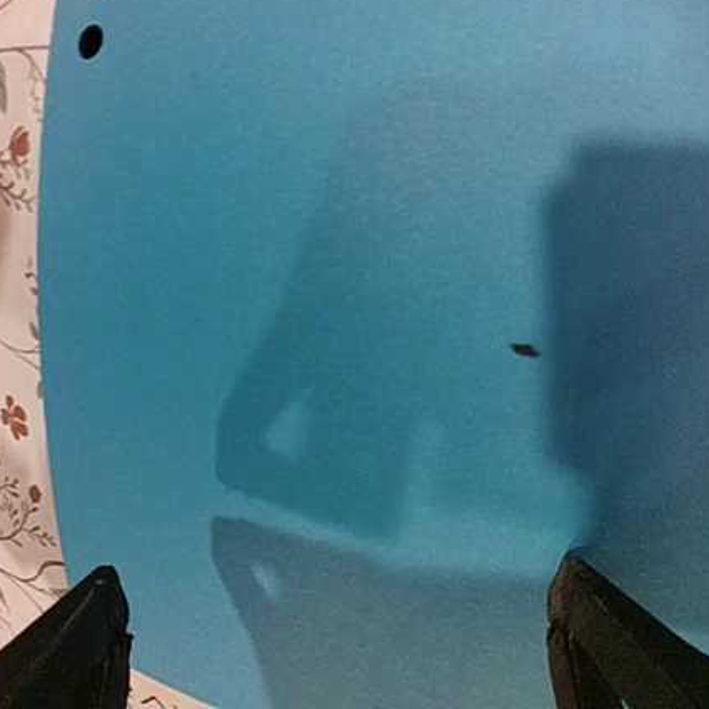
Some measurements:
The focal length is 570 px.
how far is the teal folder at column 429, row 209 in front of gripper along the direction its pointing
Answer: Looks like 1.1 in.
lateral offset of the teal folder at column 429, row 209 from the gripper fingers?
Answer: Around 0.6 in to the right.
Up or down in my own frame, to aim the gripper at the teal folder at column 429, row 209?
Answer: Move up.
